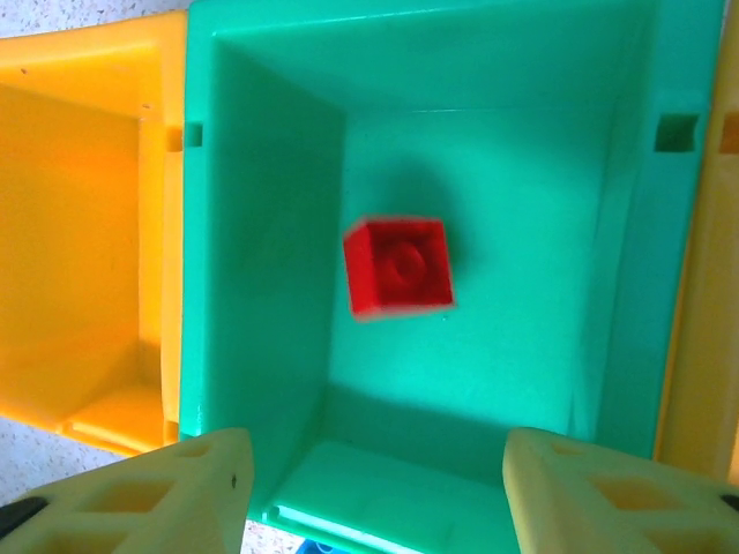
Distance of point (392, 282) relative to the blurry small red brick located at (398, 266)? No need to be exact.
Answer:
6 millimetres
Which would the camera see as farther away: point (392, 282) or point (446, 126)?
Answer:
point (446, 126)
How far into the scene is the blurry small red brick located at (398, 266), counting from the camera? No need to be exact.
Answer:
143 millimetres
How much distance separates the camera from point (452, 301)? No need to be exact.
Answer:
148 millimetres
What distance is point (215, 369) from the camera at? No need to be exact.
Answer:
132 millimetres
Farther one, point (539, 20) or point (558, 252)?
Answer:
point (558, 252)
